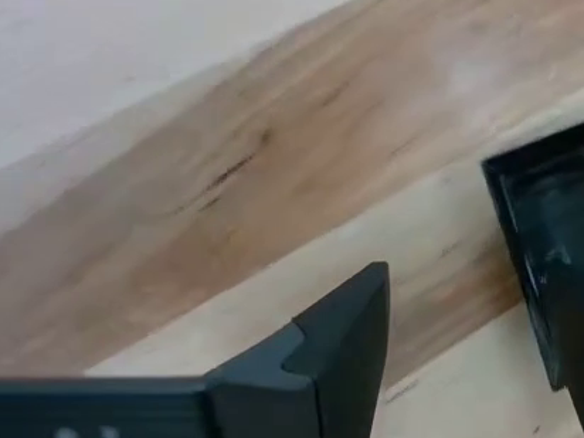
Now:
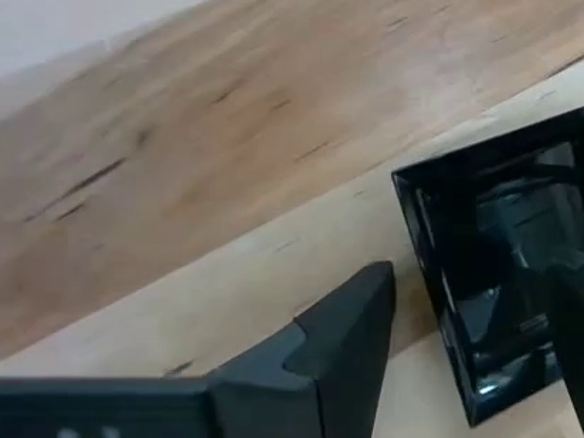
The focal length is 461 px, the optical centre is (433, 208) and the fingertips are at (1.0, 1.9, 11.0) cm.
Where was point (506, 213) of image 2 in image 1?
[579, 197]
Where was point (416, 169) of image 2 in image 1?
[502, 157]
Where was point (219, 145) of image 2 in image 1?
[327, 142]
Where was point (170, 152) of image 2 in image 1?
[288, 149]
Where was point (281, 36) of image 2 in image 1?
[375, 44]
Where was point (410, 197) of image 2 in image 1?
[494, 184]
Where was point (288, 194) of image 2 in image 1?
[386, 184]
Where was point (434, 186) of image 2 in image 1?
[518, 171]
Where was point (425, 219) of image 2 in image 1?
[508, 204]
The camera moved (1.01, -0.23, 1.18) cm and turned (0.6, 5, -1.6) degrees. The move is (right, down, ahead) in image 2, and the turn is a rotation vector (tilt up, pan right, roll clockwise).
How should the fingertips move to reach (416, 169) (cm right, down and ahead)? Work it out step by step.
In image 1: (502, 157)
Lens distortion: small
Corrected for the turn = (502, 157) rotated by (-0.6, -5, 1.6) degrees = (463, 164)
Shift in x = 463 − 416 = 47 px
Pixels from centre = 463 − 433 = 30 px
Depth = (focal length × move right − pixels from centre × move ahead) / shift = (461 × 1.01 − 30 × 1.18) / 47 = (465.61 − 35.4) / 47 = 430.21 / 47 = 9.2 cm
Right of the camera = (x − centre x) × depth / focal length = (416 − 433) × 9.2 / 461 = -0.3 cm
Down from the camera = (y − centre y) × depth / focal length = (169 − 208) × 9.2 / 461 = -0.8 cm
Offset = (right, down, depth) − fingertips = (-0.3, -0.8, 9.2) − (1.0, 1.9, 11.0) = (-1.3, -2.7, -1.8) cm
Between the fingers? no
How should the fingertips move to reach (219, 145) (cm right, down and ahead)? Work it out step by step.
In image 1: (327, 142)
Lens distortion: small
Corrected for the turn = (327, 142) rotated by (-0.6, -5, 1.6) degrees = (286, 142)
Shift in x = 286 − 219 = 67 px
Pixels from centre = 286 − 433 = -147 px
Depth = (focal length × move right − pixels from centre × move ahead) / shift = (461 × 1.01 − (-147) × 1.18) / 67 = (465.61 − (-173.46)) / 67 = 639.07 / 67 = 9.5 cm
Right of the camera = (x − centre x) × depth / focal length = (219 − 433) × 9.5 / 461 = -4.4 cm
Down from the camera = (y − centre y) × depth / focal length = (145 − 208) × 9.5 / 461 = -1.3 cm
Offset = (right, down, depth) − fingertips = (-4.4, -1.3, 9.5) − (1.0, 1.9, 11.0) = (-5.4, -3.2, -1.5) cm
Between the fingers? no
